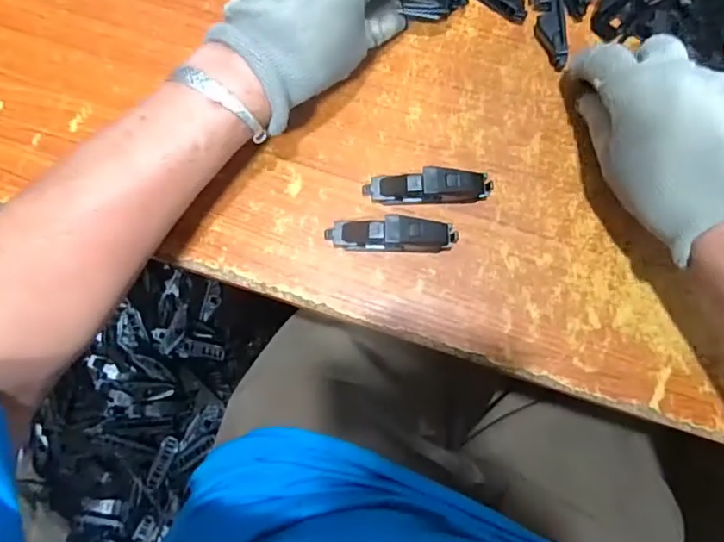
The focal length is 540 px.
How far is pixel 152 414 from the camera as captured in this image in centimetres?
70.8

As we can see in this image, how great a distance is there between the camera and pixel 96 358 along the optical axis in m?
0.728

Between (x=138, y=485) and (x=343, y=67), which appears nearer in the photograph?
(x=343, y=67)

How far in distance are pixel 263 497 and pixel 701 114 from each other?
1.192 feet

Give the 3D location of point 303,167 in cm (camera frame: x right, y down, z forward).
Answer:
(-3.9, -7.1, 36.2)

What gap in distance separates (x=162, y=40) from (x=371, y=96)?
0.519 ft

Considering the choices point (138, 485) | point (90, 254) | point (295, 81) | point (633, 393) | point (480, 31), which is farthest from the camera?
point (138, 485)

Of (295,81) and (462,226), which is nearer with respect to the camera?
(295,81)

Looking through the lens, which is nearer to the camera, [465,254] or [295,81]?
[295,81]

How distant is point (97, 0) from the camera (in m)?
0.384

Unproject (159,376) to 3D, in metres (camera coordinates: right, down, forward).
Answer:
(-0.259, 0.131, 0.710)

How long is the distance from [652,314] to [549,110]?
15.0cm

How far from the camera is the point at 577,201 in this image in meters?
0.355

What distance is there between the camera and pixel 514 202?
0.356m

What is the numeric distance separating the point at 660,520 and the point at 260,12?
481 mm

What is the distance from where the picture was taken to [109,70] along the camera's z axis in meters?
0.375

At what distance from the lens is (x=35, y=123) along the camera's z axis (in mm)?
369

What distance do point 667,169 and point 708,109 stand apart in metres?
0.037

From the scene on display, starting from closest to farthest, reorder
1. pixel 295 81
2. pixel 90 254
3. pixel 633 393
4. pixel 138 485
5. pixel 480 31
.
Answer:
1. pixel 90 254
2. pixel 295 81
3. pixel 633 393
4. pixel 480 31
5. pixel 138 485

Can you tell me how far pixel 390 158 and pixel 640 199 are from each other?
0.507 feet

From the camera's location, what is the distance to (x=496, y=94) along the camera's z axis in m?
0.369

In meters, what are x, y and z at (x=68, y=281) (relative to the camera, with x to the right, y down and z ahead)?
(-0.137, 0.004, 0.255)

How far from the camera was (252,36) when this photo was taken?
0.284 m
